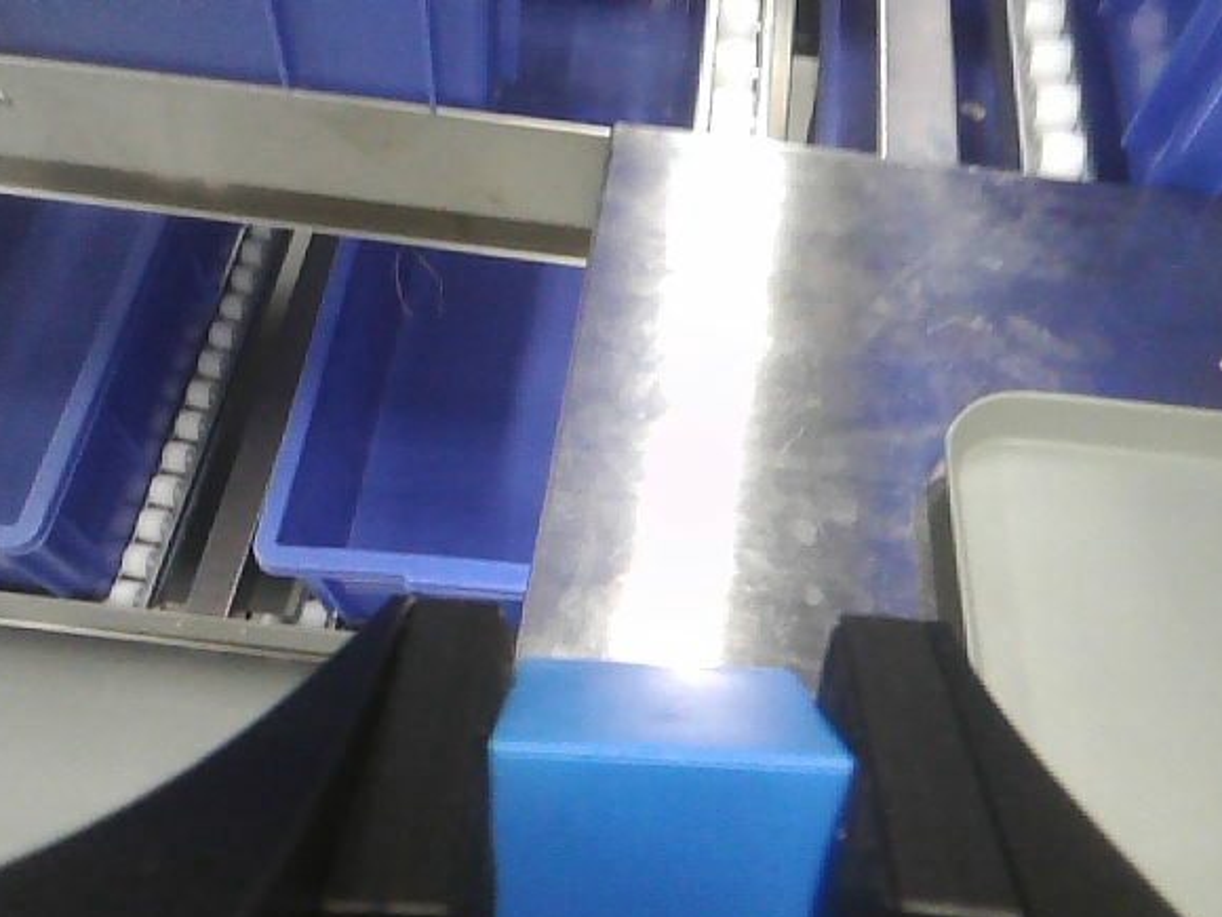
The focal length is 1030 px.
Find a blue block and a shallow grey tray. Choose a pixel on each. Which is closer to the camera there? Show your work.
Blue block: pixel (668, 802), depth: about 9.1 cm
Shallow grey tray: pixel (1151, 549), depth: about 35.1 cm
Compare the depths: 9.1 < 35.1
Closer to the camera: blue block
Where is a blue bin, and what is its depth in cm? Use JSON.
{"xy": [409, 475], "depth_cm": 100.1}
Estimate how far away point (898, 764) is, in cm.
9.0
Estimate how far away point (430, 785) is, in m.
0.086
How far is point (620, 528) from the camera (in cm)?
34.7
